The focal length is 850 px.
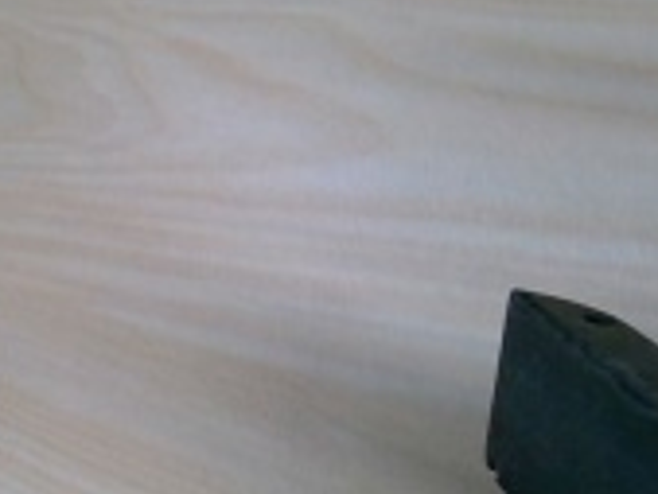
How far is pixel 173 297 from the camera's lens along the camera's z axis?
17.9cm

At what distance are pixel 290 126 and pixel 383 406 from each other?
66 millimetres

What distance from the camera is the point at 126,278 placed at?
0.19 m

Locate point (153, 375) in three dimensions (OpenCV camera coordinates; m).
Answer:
(-0.037, 0.027, 0.173)

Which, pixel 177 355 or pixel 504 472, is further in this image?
pixel 177 355

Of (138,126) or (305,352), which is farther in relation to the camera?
(138,126)

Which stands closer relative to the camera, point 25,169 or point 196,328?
point 196,328

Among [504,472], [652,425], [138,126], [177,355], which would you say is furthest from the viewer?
[138,126]

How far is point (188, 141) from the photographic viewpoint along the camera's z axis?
0.20 meters

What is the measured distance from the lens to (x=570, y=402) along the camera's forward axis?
0.09 m

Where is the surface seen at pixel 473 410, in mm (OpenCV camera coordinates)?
(23, 27, 147)

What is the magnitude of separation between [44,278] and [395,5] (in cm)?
10.0

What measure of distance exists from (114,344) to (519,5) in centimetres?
10.7

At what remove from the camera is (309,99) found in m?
0.19

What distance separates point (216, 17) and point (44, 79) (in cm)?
5.3

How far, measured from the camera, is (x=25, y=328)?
19.1 cm

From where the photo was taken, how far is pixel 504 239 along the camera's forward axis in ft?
0.52

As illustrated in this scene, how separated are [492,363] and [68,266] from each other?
100mm

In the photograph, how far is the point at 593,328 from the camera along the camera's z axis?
93 mm

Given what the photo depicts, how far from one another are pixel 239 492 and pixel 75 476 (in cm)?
3.9

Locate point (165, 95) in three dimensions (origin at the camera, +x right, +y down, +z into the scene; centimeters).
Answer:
(-4.0, -3.7, 20.4)

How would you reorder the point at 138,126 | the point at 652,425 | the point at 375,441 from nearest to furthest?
the point at 652,425 < the point at 375,441 < the point at 138,126

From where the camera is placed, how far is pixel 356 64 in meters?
0.19
